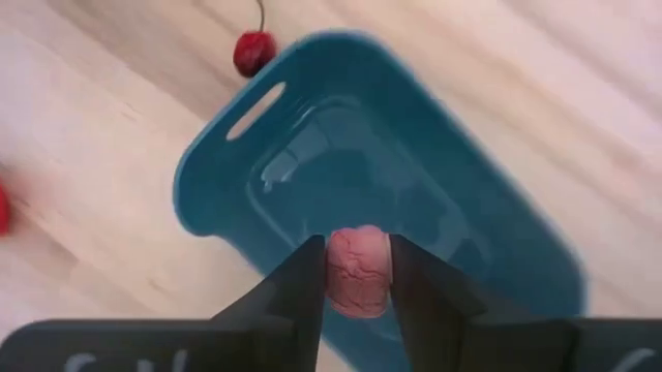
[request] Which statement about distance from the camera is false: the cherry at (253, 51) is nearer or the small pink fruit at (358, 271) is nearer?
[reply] The cherry is nearer.
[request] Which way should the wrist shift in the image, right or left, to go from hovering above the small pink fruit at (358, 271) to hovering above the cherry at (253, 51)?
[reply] Left.
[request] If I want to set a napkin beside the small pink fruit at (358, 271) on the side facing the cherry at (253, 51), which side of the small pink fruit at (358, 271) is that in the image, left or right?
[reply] Left.
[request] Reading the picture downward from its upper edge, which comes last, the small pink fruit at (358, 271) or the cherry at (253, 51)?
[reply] The small pink fruit.
